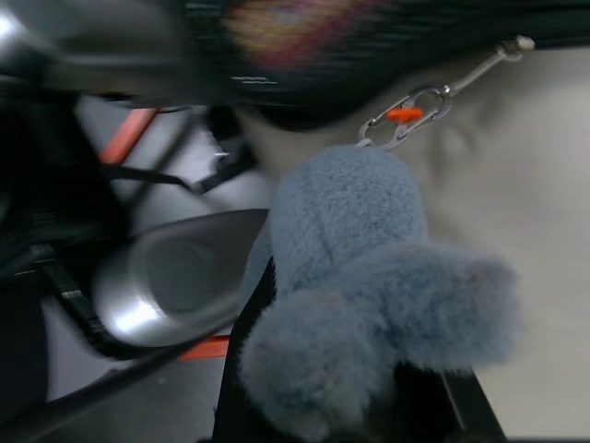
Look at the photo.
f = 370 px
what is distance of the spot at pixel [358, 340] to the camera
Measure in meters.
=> Approx. 0.060 m
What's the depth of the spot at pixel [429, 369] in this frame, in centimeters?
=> Approx. 6.3 cm
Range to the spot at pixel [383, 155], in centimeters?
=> Approx. 8.2 cm
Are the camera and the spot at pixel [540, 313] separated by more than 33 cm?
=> Nope
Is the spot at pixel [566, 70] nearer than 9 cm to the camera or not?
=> Nope
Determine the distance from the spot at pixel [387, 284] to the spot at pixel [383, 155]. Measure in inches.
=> Approx. 1.3 in
